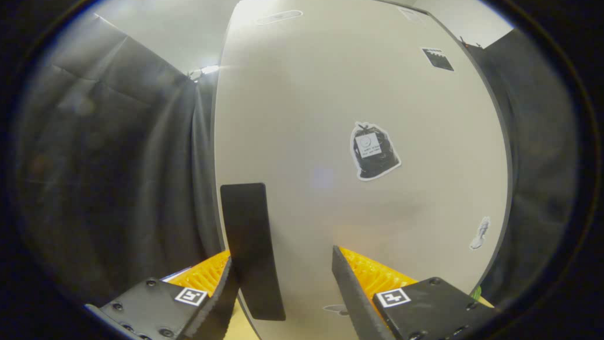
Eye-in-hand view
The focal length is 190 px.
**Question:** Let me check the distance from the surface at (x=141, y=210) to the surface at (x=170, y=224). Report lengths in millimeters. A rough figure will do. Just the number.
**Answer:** 154

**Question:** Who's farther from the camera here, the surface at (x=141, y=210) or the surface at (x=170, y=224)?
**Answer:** surface at (x=170, y=224)

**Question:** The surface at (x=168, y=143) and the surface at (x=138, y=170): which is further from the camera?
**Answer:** surface at (x=168, y=143)

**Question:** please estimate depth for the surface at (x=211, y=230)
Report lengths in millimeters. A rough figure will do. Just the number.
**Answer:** 754

